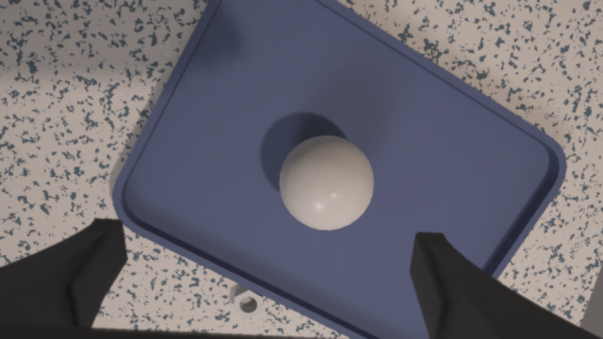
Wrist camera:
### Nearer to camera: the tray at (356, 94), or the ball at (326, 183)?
the ball

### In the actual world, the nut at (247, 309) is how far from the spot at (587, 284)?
10.0 inches

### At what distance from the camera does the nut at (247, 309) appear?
12.6 inches

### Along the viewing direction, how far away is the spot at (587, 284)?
13.5 inches

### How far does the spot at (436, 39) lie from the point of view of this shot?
11.6 inches

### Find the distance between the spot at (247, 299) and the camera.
12.8 inches

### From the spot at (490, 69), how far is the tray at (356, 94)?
3.6 inches

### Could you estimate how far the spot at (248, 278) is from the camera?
12.2 inches

